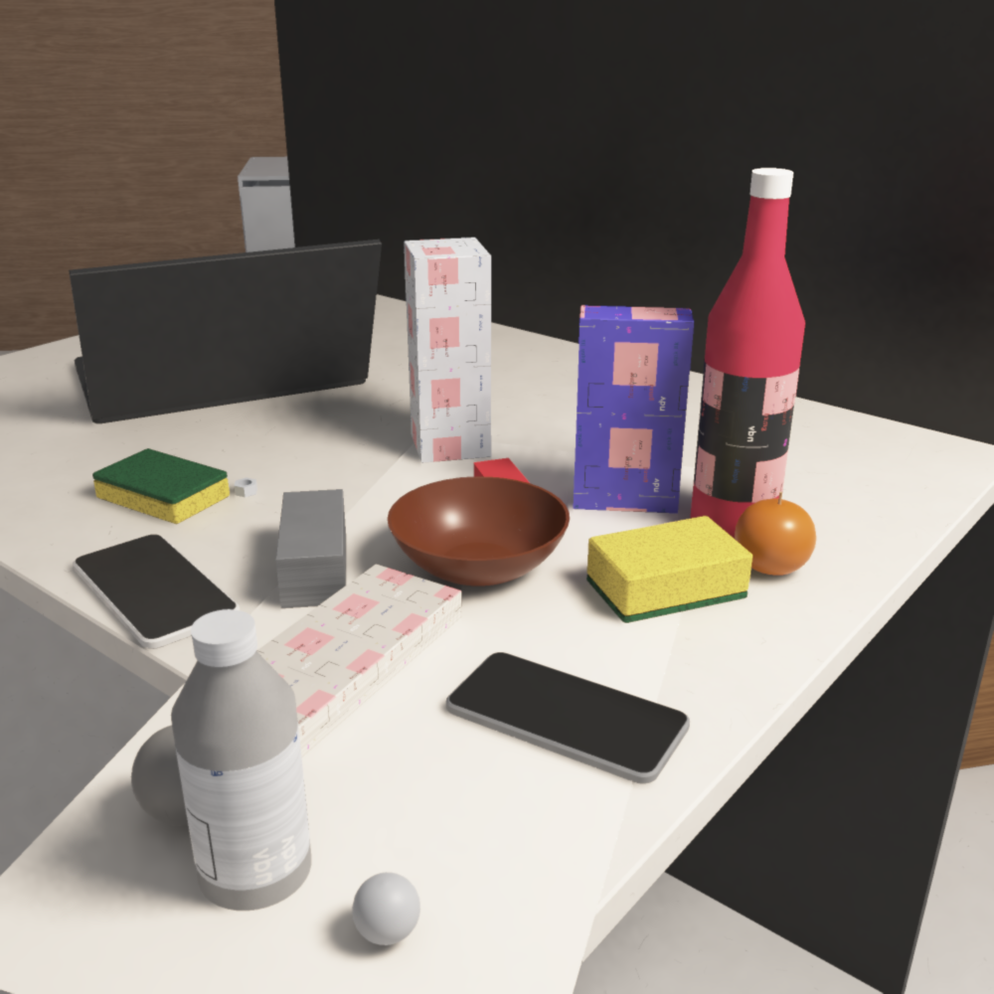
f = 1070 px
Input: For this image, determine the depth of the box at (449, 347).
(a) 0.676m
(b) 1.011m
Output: b
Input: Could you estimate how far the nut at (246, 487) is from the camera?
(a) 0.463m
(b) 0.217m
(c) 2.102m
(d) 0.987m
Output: d
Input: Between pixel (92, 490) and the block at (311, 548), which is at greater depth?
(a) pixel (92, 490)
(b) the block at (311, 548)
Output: a
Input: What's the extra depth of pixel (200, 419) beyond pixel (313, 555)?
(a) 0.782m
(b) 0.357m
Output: b
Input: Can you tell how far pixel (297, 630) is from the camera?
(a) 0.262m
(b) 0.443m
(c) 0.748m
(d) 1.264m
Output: c
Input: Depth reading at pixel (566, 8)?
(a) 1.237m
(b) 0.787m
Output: a
